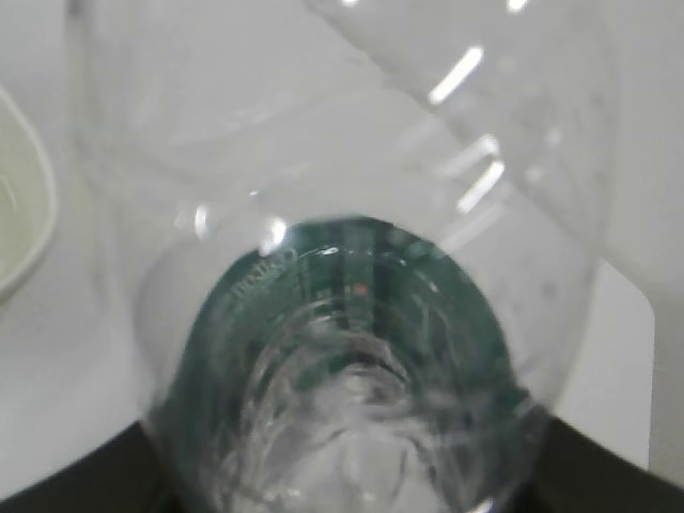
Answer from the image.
- the point at 37,113 observed depth: 36 cm
- depth at the point at 35,55: 39 cm
- est. distance the point at 21,94 to the point at 35,55: 4 cm
- real distance the point at 635,150 to the point at 640,42: 9 cm
- camera range to the point at 21,94: 37 cm
